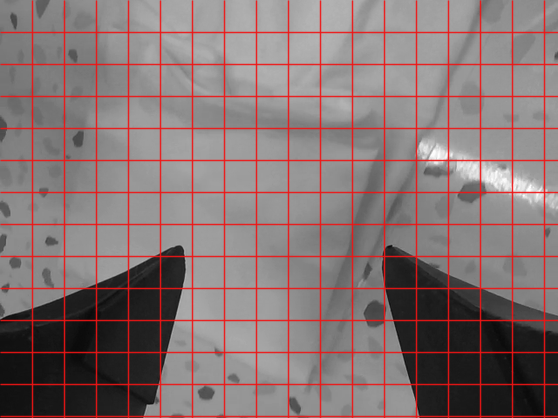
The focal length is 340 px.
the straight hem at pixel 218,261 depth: 257 millimeters
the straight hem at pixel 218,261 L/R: left
